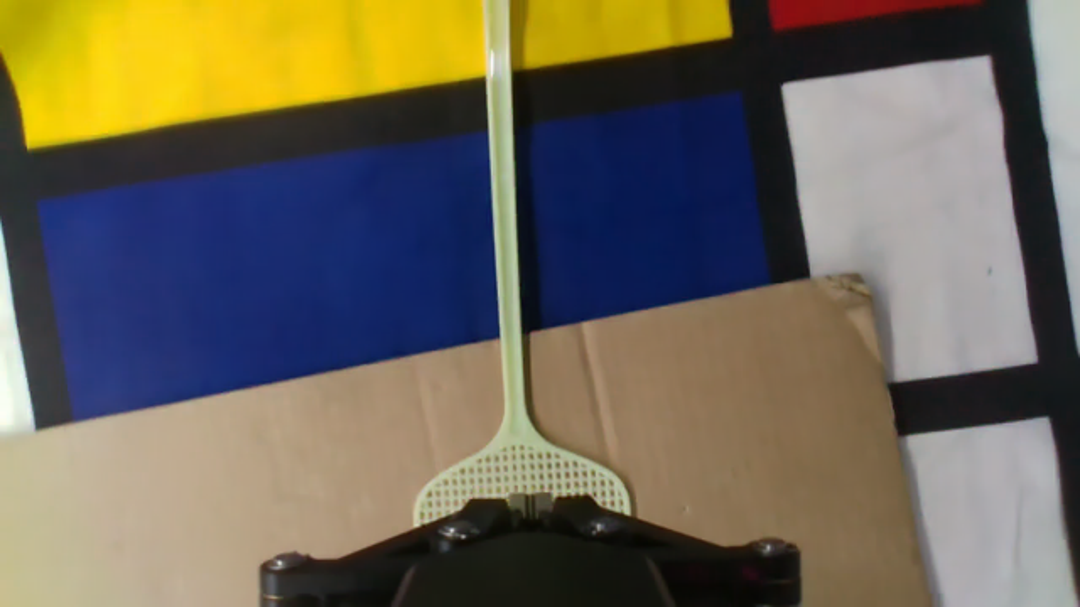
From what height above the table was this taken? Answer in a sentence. It's 38.1 centimetres up.
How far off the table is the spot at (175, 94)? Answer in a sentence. Its height is 0.0 centimetres.
